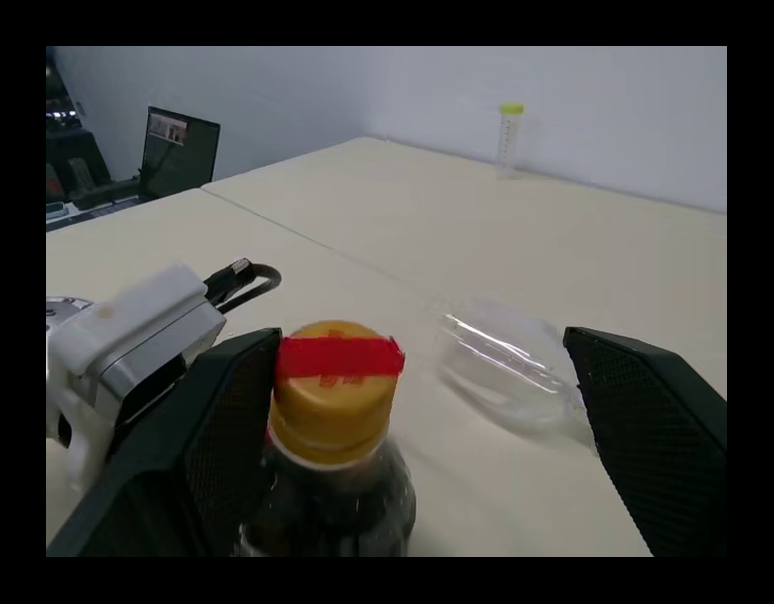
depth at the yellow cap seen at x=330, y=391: 9.0 centimeters
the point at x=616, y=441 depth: 8.0 centimeters
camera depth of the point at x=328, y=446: 9.7 centimeters
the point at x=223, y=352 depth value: 7.7 centimeters
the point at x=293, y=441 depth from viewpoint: 9.5 centimeters
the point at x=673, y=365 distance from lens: 7.2 centimeters
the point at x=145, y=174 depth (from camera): 100.3 centimeters
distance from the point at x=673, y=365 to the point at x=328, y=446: 7.1 centimeters
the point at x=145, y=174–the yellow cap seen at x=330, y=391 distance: 110.7 centimeters
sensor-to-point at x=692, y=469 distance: 6.2 centimeters
